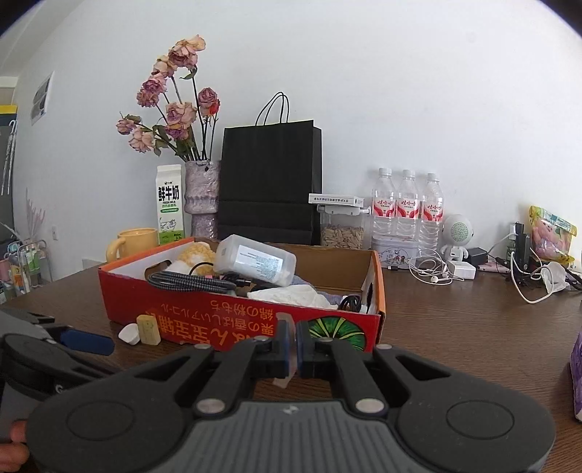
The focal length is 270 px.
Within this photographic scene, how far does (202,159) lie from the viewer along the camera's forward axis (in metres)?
0.668

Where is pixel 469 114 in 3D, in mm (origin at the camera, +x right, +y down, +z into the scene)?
(479, -400, 532)

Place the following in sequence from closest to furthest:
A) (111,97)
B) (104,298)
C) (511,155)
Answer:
(104,298) < (511,155) < (111,97)

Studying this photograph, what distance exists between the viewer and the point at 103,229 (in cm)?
101.3

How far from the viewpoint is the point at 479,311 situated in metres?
0.352

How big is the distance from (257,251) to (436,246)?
1.708 feet

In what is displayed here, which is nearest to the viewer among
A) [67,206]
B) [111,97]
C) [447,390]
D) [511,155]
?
[447,390]

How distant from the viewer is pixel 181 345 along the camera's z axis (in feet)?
0.870

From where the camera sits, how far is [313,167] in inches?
23.33

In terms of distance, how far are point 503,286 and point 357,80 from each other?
634 mm

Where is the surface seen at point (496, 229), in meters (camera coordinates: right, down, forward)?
(0.567, -0.093, 0.587)

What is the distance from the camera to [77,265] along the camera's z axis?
116.6 centimetres

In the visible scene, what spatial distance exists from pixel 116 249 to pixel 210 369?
0.504m

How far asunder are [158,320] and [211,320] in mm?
74

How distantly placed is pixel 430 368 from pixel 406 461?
0.130 ft

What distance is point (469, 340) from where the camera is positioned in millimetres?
276

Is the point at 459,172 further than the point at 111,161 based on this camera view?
No

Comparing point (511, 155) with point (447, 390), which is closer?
point (447, 390)

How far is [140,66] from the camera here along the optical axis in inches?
30.12

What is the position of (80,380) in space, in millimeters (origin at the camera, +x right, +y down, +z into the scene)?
(-96, 54, 86)

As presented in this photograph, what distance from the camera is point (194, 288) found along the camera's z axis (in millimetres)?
224

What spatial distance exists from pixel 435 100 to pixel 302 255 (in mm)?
573
